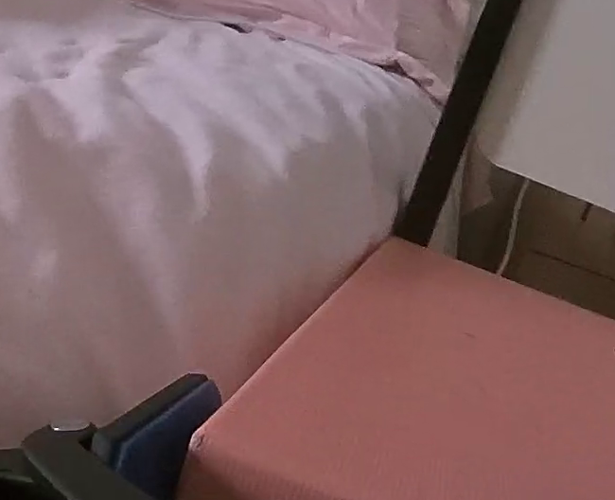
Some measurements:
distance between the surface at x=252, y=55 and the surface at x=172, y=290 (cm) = 36.7
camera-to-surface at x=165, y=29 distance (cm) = 54.0
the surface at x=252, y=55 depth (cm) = 52.9
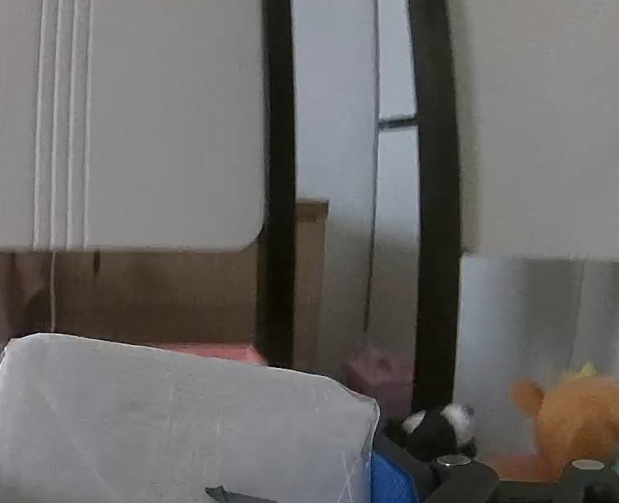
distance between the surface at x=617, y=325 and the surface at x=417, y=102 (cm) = 42.9
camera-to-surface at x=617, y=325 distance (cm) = 71.0
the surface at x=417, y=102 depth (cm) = 49.9
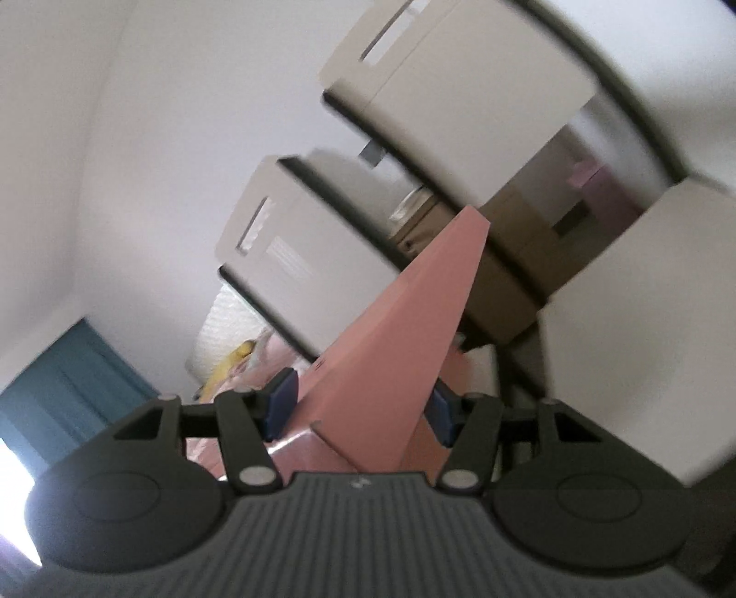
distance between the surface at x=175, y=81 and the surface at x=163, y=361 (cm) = 218.8
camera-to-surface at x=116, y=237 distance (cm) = 202.5
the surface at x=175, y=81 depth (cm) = 135.1
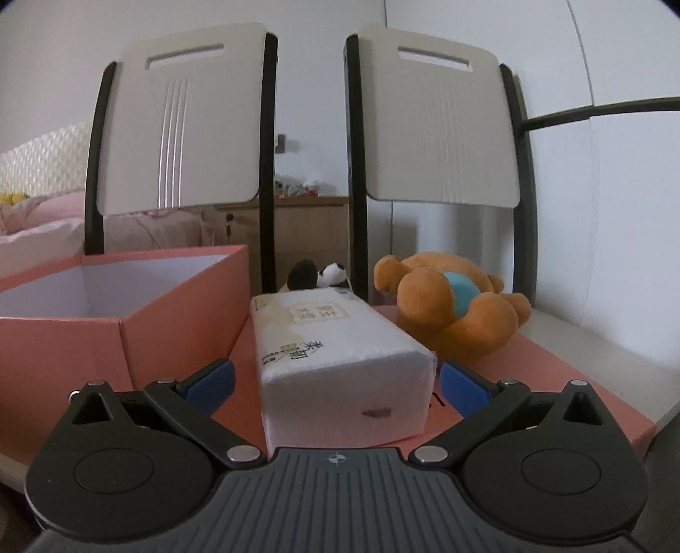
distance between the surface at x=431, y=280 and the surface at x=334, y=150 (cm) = 120.4
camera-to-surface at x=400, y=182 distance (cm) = 46.8
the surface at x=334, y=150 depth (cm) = 127.6
